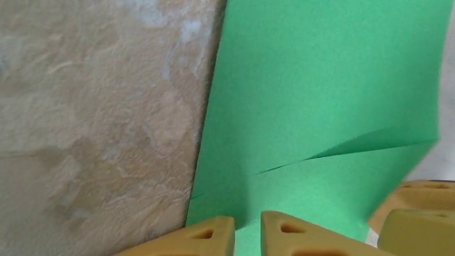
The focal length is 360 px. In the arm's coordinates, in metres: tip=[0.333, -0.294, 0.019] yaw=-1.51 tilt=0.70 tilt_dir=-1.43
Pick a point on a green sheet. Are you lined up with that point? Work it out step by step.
Green sheet: pixel (321, 114)
Where the gripper would land if lowered straight down: (240, 224)
Offset right in the picture ≈ 0.029 m
Offset up in the picture ≈ 0.025 m
Picture right, in the arm's axes = (cos(yaw), sin(yaw)) = (cos(-1.51), sin(-1.51)) = (0.061, -0.998)
Picture up, in the arm's axes = (-sin(yaw), cos(yaw)) = (0.998, 0.061)
Move = offset right * picture right + offset up * picture up = 0.029 * (0.061, -0.998) + 0.025 * (0.998, 0.061) = (0.027, -0.027) m
New position = tip + move = (0.333, -0.294) + (0.027, -0.027) = (0.360, -0.321) m
Length of the move = sqrt(0.027^2 + (-0.027)^2) = 0.038 m
Lined up (within 0.02 m)? 0.038 >= 0.02, so no
